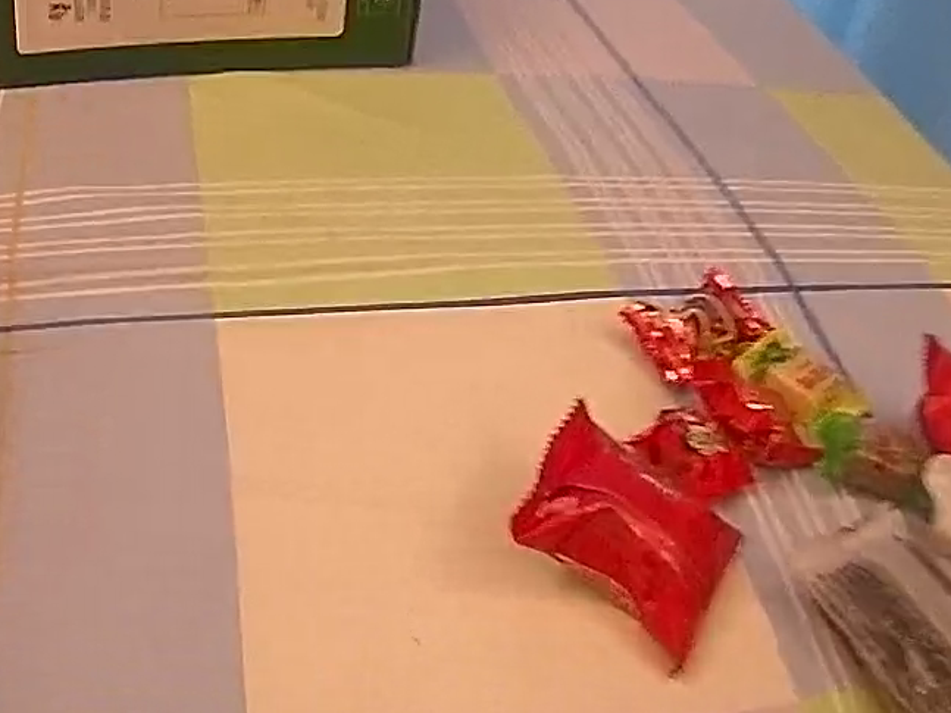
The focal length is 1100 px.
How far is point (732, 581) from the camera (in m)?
0.318
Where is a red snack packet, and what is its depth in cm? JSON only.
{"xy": [597, 512], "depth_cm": 28.8}
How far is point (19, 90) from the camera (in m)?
0.439
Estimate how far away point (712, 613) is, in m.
0.309
